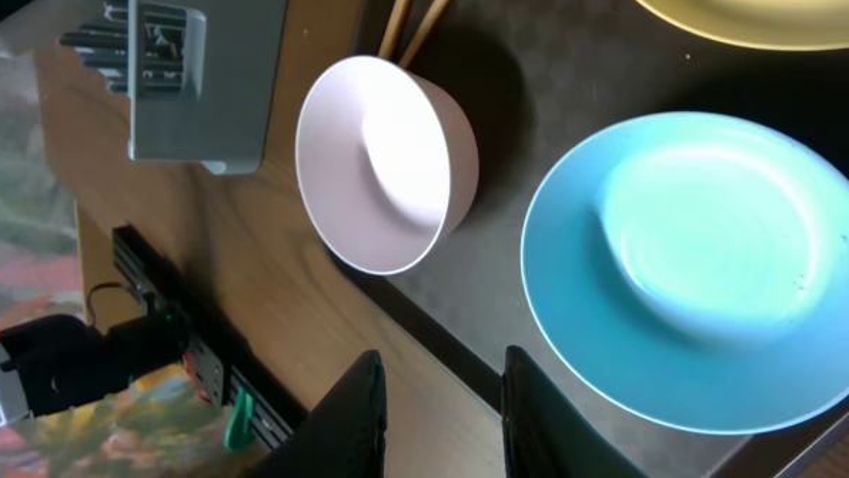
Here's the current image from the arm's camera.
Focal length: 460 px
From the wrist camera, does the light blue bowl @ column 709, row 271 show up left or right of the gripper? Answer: right
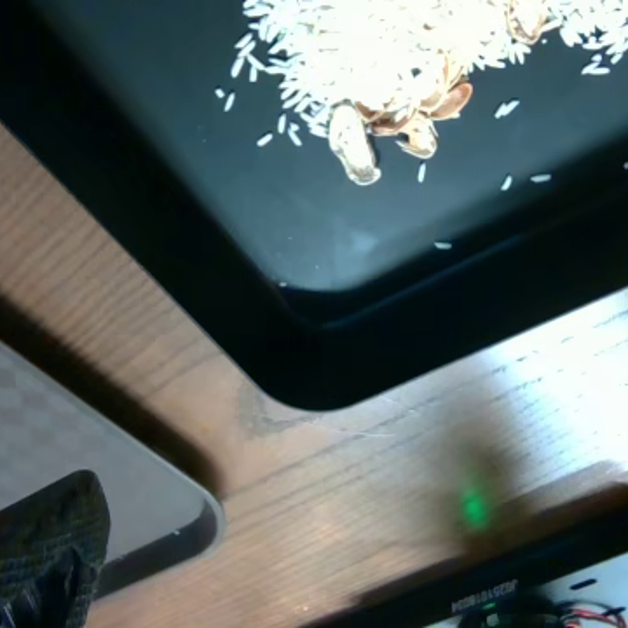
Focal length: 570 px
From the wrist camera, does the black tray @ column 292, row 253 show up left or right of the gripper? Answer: left
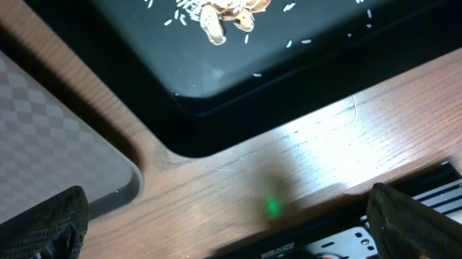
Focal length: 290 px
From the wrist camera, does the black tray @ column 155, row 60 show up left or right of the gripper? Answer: left
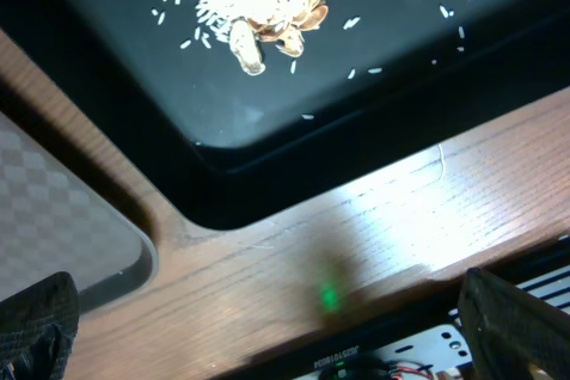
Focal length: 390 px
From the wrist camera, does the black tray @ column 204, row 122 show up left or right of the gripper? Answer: left
